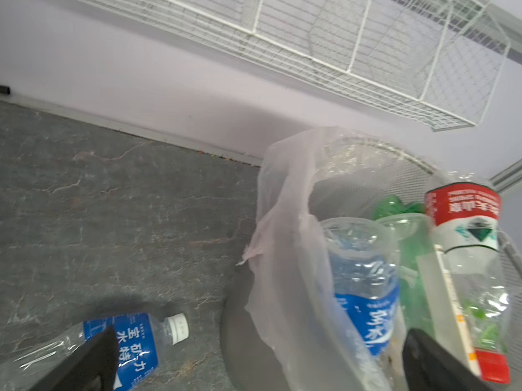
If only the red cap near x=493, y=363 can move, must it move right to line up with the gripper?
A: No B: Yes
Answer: A
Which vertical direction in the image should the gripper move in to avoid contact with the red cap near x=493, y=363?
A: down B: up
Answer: B
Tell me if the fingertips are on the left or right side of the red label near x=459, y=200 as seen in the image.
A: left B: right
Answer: A
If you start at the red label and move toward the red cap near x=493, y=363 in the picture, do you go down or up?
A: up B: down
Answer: B
